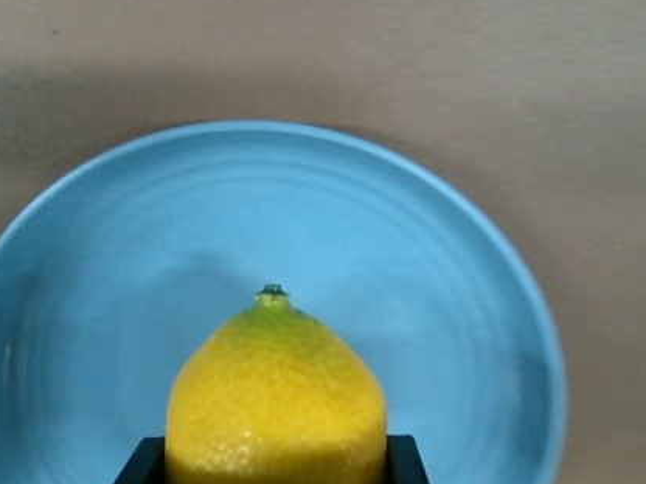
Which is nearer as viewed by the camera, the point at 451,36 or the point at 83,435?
the point at 451,36

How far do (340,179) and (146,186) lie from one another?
0.06 m

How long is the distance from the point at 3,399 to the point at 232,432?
4.28 inches

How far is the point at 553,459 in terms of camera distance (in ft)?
0.63

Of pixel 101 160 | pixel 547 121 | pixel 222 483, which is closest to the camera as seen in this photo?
pixel 222 483

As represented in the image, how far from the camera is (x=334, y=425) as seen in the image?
135 millimetres

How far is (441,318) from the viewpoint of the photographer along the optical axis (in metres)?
0.20

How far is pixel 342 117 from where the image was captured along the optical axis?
0.19 m

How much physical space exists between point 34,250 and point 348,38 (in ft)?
0.38

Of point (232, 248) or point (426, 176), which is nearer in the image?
point (426, 176)

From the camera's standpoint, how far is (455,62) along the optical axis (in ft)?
0.62

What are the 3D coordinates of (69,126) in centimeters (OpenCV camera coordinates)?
(-8.2, -3.7, 19.2)

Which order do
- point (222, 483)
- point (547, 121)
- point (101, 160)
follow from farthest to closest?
point (547, 121) > point (101, 160) > point (222, 483)

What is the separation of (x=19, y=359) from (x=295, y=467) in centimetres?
11.5

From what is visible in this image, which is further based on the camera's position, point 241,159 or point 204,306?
point 204,306

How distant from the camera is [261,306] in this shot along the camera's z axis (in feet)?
0.52

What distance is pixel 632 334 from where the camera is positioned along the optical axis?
211 millimetres

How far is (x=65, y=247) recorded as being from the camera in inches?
7.29

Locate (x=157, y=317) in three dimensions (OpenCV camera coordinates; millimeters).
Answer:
(-55, 25, 200)

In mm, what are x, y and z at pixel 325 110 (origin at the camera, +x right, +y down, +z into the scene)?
(1, -42, 192)

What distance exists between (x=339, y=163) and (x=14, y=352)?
0.12 meters

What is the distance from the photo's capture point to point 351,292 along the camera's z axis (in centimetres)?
19.7

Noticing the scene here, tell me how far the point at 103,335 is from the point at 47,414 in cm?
3.5
